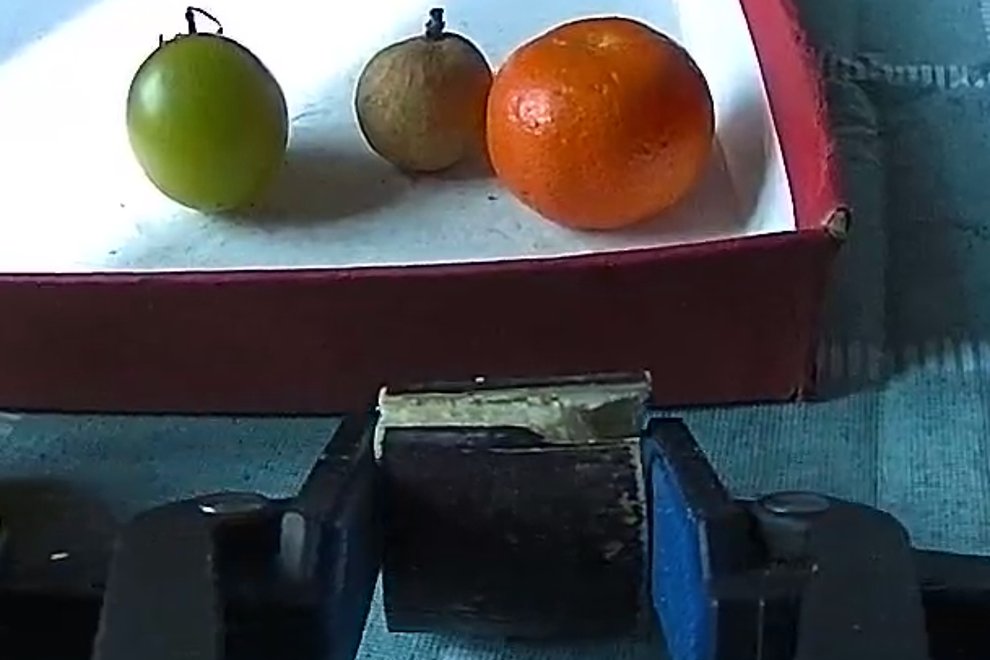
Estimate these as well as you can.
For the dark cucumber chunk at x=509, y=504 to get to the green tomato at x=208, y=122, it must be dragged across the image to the left.
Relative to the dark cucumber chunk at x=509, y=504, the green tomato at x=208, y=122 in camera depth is farther.
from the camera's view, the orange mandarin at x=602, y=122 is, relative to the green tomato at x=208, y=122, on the right.
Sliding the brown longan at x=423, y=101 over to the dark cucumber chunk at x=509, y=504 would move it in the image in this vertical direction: down.
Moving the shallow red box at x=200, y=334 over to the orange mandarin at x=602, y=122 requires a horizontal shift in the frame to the right.
